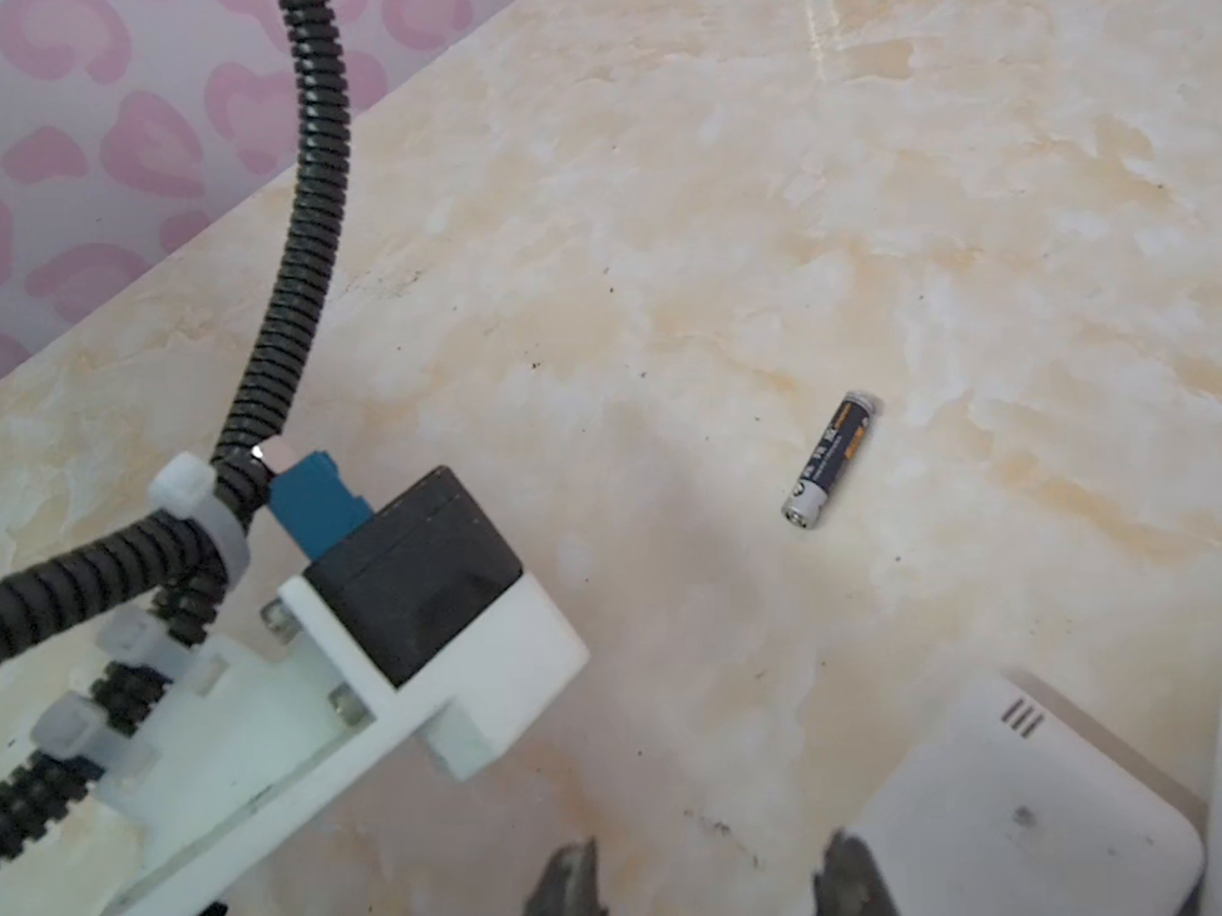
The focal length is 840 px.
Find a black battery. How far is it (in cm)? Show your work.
Position in the image: (831, 458)
Opposite edges: (794, 524), (866, 394)
Apparent size = √((866 − 794)² + (524 − 394)²) = 149 px
Real size ≈ 4.4 cm
Depth = focal length × real size ÷ apparent size = 840 × 4.4 ÷ 149 = 24.8 cm
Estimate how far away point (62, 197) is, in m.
0.493
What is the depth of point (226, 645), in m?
0.143
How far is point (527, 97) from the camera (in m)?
0.442
